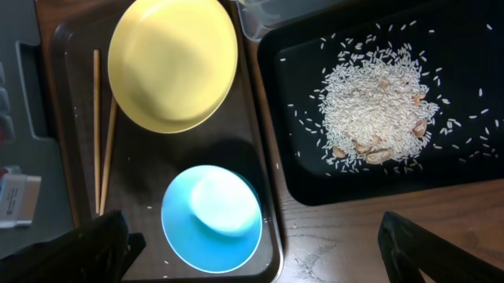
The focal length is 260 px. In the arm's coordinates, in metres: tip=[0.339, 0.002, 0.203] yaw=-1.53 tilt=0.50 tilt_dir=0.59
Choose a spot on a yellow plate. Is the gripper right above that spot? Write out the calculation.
Yellow plate: at (174, 50)
Going straight down, the gripper lands at: (299, 169)
Error right in the image ≈ -0.164 m
Error up in the image ≈ 0.151 m
Image right, in the arm's axes = (cos(yaw), sin(yaw)) = (cos(-1.53), sin(-1.53)) = (0.041, -0.999)
Image up, in the arm's axes = (-sin(yaw), cos(yaw)) = (0.999, 0.041)
Move = error right × image right + error up × image up = -0.164 × (0.041, -0.999) + 0.151 × (0.999, 0.041) = (0.144, 0.170) m
Goal = tip + move = (0.339, 0.002) + (0.144, 0.170) = (0.483, 0.172) m
Length of the move = √(0.144² + 0.170²) = 0.223 m
Lined up (within 0.02 m)? 0.223 ≥ 0.02, so no
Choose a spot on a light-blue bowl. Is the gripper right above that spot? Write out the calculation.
Light-blue bowl: at (216, 251)
Going straight down, the gripper lands at: (299, 169)
Error right in the image ≈ -0.096 m
Error up in the image ≈ -0.101 m
Image right, in the arm's axes = (cos(yaw), sin(yaw)) = (cos(-1.53), sin(-1.53)) = (0.041, -0.999)
Image up, in the arm's axes = (-sin(yaw), cos(yaw)) = (0.999, 0.041)
Move = error right × image right + error up × image up = -0.096 × (0.041, -0.999) + (-0.101) × (0.999, 0.041) = (-0.105, 0.092) m
Goal = tip + move = (0.339, 0.002) + (-0.105, 0.092) = (0.234, 0.094) m
Length of the move = √((-0.105)² + 0.092²) = 0.140 m
Lined up (within 0.02 m)? 0.140 ≥ 0.02, so no
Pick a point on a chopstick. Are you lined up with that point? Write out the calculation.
Chopstick: at (97, 51)
Going straight down, the gripper lands at: (299, 169)
Error right in the image ≈ -0.290 m
Error up in the image ≈ 0.160 m
Image right, in the arm's axes = (cos(yaw), sin(yaw)) = (cos(-1.53), sin(-1.53)) = (0.041, -0.999)
Image up, in the arm's axes = (-sin(yaw), cos(yaw)) = (0.999, 0.041)
Move = error right × image right + error up × image up = -0.290 × (0.041, -0.999) + 0.160 × (0.999, 0.041) = (0.148, 0.296) m
Goal = tip + move = (0.339, 0.002) + (0.148, 0.296) = (0.487, 0.298) m
Length of the move = √(0.148² + 0.296²) = 0.331 m
Lined up (within 0.02 m)? 0.331 ≥ 0.02, so no
